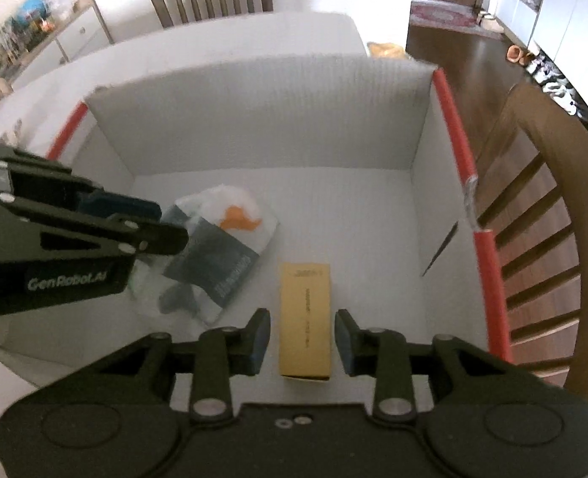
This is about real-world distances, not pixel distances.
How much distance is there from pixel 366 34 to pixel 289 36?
92.0 centimetres

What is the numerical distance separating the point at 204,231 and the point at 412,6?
275.0cm

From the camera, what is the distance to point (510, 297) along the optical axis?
1.241ft

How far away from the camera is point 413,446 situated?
43 millimetres

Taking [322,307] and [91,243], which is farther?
[322,307]

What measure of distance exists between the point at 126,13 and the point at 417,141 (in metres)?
1.409

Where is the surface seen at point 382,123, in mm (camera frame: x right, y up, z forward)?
(66, 87, 218)

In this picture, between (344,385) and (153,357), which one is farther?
(344,385)

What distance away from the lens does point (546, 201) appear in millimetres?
316

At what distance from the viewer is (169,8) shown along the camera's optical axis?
88.8cm

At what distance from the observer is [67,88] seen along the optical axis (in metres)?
0.453

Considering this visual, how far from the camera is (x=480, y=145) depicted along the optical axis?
123.6cm

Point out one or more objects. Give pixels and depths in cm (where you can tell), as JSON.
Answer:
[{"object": "yellow carton", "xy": [306, 318], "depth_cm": 18.0}, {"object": "wooden chair", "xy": [564, 225]}]

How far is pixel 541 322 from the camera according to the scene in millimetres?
289

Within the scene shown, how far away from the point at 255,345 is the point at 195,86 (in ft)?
0.619

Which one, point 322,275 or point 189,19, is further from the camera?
point 189,19

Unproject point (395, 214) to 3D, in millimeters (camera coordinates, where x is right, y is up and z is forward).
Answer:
(80, 20, 241)

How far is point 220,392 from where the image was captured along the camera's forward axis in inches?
2.44
